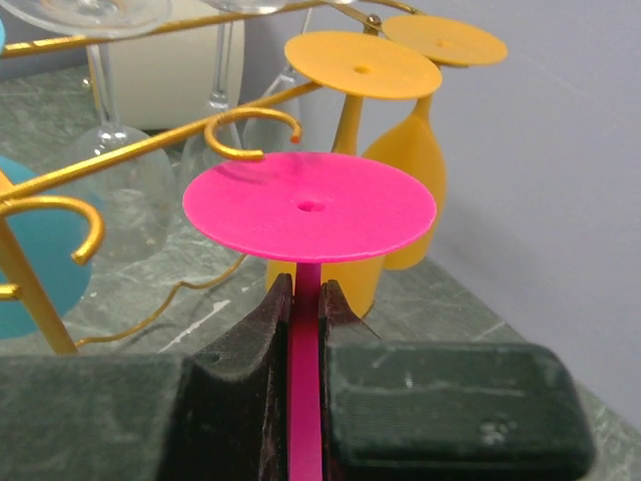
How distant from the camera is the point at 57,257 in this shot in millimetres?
222

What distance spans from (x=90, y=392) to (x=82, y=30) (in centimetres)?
17.9

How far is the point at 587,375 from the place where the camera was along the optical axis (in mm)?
518

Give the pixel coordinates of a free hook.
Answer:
(251, 133)

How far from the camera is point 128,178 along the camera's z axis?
0.26 m

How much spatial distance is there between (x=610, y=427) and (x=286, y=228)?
0.60 meters

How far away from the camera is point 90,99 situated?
616mm

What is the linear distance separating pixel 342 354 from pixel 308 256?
0.208 feet

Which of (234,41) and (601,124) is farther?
(234,41)

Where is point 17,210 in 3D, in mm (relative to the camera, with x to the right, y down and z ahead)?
(-84, -7, 106)

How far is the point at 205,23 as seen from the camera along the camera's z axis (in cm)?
20.6

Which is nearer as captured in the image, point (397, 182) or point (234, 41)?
point (397, 182)

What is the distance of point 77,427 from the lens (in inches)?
1.19

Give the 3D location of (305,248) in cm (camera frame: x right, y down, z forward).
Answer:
(-0.6, 0.3, 10.3)

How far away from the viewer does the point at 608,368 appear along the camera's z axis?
493 mm

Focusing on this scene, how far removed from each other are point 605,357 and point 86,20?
604 millimetres

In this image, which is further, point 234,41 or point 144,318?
point 234,41

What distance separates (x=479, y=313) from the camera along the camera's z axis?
1.840ft
